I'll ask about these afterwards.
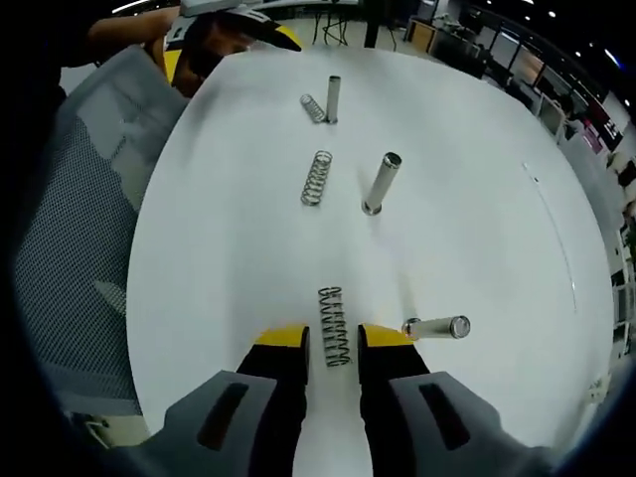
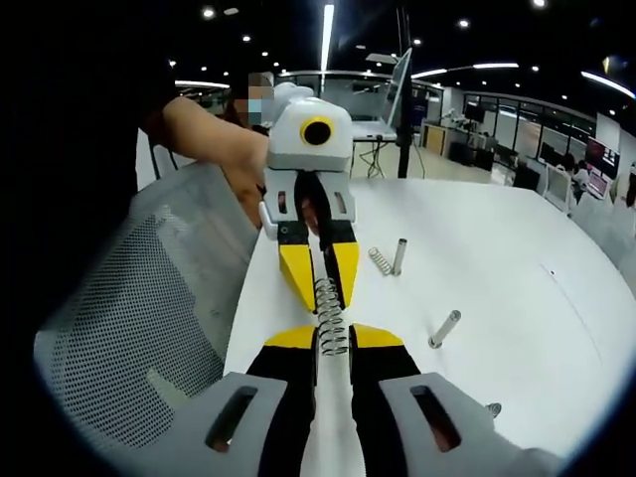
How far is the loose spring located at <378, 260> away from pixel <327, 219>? About 161 mm.
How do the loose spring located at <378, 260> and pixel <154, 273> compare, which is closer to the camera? It looks like pixel <154, 273> is nearer.
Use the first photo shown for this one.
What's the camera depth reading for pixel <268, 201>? Somewhere near 164 mm.
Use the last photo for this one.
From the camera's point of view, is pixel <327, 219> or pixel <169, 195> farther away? Pixel <169, 195> lies farther out.
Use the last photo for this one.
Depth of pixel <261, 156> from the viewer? Looks like 230 mm.
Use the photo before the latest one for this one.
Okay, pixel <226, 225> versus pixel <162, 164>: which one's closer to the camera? Closer: pixel <226, 225>
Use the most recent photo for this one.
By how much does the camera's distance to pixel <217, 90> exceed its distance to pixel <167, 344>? My estimate is 3987 mm.
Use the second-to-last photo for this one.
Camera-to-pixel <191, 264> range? The camera is 137 mm from pixel <191, 264>.
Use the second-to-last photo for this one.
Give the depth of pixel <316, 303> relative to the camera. The depth is 133 mm.
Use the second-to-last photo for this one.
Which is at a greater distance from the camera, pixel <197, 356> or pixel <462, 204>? Pixel <462, 204> sits farther back.
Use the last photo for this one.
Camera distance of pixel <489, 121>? Pixel <489, 121> sits about 3676 mm away.
